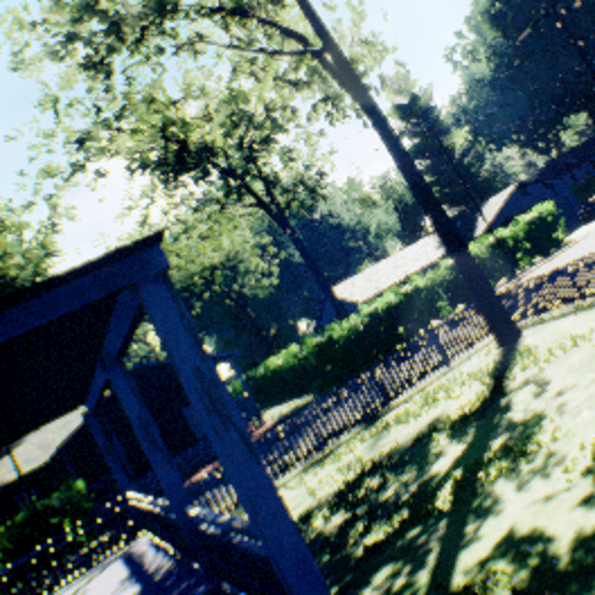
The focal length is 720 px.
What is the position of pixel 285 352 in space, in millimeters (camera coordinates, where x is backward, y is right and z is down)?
(-54026, -518, 3580)

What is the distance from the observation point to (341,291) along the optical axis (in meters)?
60.7

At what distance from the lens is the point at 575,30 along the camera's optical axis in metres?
67.4

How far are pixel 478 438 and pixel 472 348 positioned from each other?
11518 millimetres

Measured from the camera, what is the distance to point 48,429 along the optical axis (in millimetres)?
51533

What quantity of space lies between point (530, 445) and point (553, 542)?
3.65m

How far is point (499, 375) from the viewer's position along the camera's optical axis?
18.0 meters

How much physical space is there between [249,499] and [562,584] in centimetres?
344

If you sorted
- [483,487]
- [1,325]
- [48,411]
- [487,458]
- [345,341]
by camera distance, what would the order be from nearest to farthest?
[1,325], [483,487], [487,458], [48,411], [345,341]

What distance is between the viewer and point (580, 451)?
998 cm

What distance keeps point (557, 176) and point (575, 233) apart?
75.0 ft

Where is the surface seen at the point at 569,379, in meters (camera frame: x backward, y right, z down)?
(-13.84, 5.31, 1.57)

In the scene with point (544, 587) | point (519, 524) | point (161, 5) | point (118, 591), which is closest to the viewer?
point (544, 587)

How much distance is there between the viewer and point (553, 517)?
8.62 metres

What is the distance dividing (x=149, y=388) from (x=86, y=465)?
22.6 feet

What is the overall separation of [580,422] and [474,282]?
36.7ft

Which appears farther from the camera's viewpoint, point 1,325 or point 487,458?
point 487,458

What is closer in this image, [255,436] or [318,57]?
[318,57]

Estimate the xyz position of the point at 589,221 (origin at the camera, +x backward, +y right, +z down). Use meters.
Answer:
(-53.31, 22.78, -5.79)

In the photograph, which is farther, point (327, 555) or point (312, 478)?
point (312, 478)

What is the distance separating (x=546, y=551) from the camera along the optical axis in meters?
7.97

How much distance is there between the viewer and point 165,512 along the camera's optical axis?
12897 mm

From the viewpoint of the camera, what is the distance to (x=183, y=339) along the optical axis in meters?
5.79
